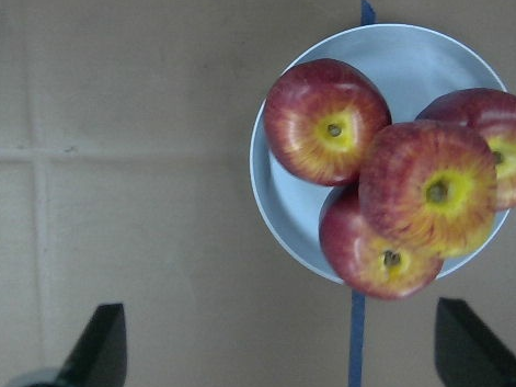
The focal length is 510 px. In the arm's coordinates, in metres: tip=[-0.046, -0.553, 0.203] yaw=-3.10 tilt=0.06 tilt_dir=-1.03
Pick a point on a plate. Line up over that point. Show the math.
Plate: at (416, 64)
Going straight down, the gripper lands at: (266, 195)
Gap right in the picture ≈ 0.105 m
Gap up in the picture ≈ 0.089 m
Picture right, in the arm's axes = (cos(yaw), sin(yaw)) = (cos(-3.10), sin(-3.10)) = (-0.999, -0.042)
Picture up, in the arm's axes = (-sin(yaw), cos(yaw)) = (0.042, -0.999)
Move = gap right × picture right + gap up × picture up = 0.105 × (-0.999, -0.042) + 0.089 × (0.042, -0.999) = (-0.101, -0.093) m
Goal = tip + move = (-0.046, -0.553) + (-0.101, -0.093) = (-0.147, -0.646) m
Length of the move = √((-0.101)² + (-0.093)²) = 0.137 m
Lined up to begin with (within 0.02 m)? 0.137 ≥ 0.02, so no
